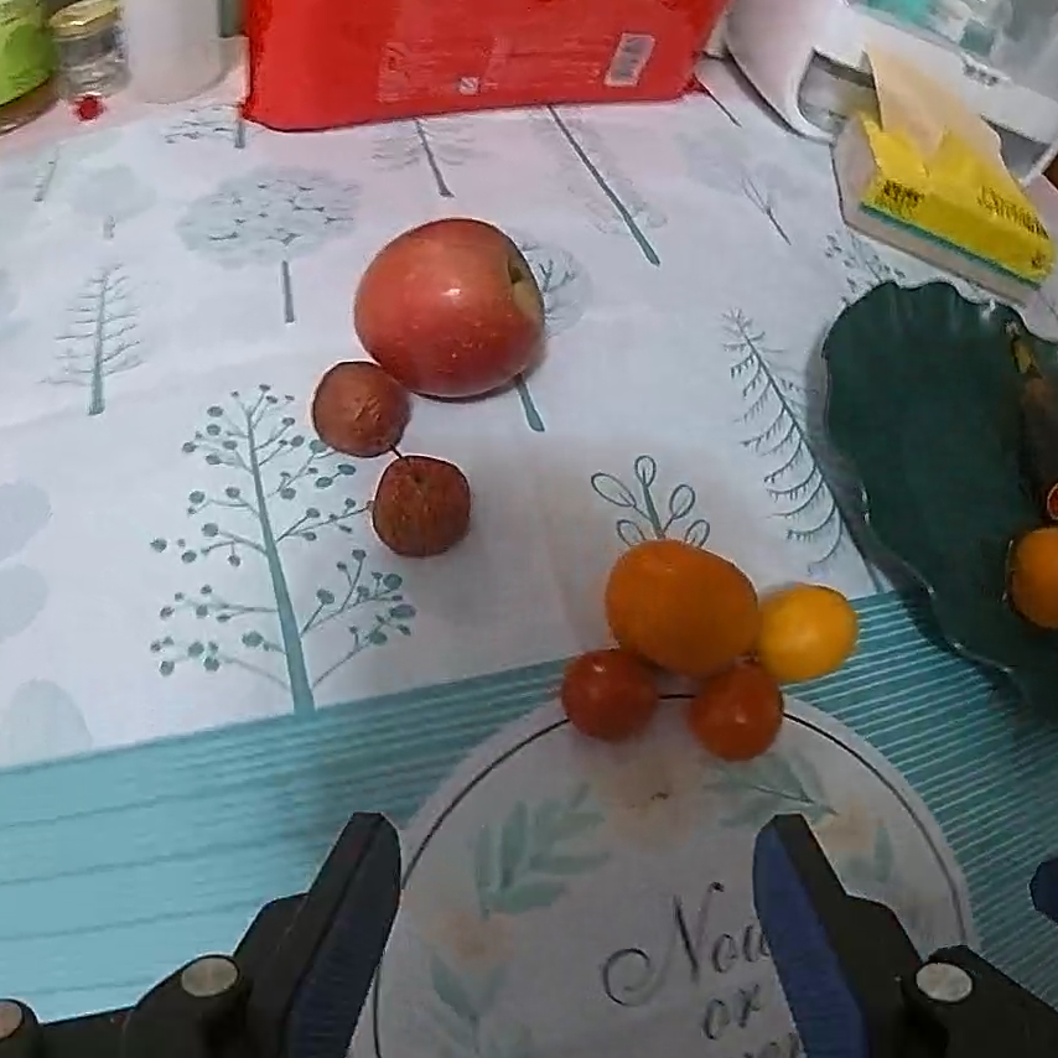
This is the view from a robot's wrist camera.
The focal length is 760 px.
Of the pair the red apple at 449,309 and the dark green plate at 919,445, the one farther out is the dark green plate.
In this photo, of the yellow tissue box at 944,197 and the orange fruit at 680,606, the more distant one is the yellow tissue box.
The distance from the orange fruit at 680,606 to the yellow tissue box at 944,197 is 33.3 centimetres.
